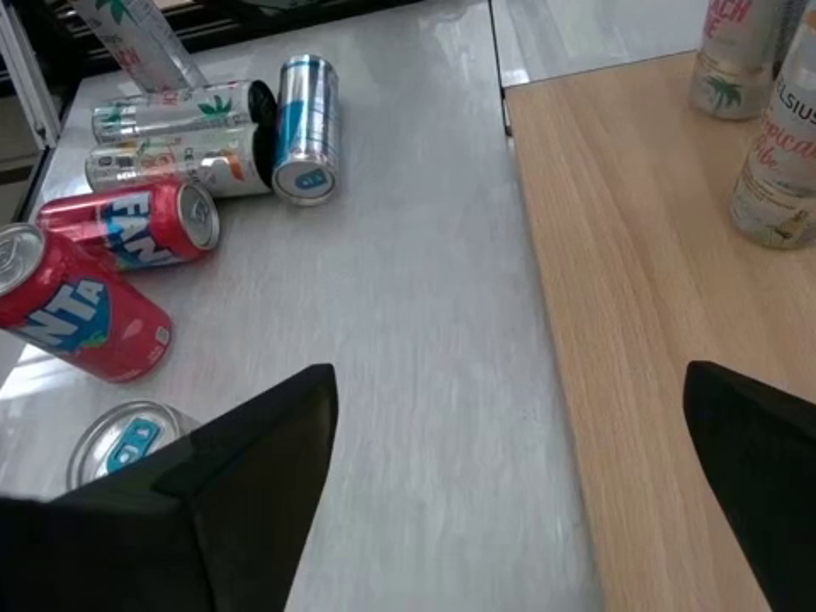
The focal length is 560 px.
Operator: In a 1x2 grid whose cells are indexed by increasing x, which cell contains the red can at column 41, row 289, column 0 or column 1?
Robot: column 0
Operator: Is the red can at column 41, row 289 inside a full-height crop that spans from the image's right edge to the gripper?
Robot: no
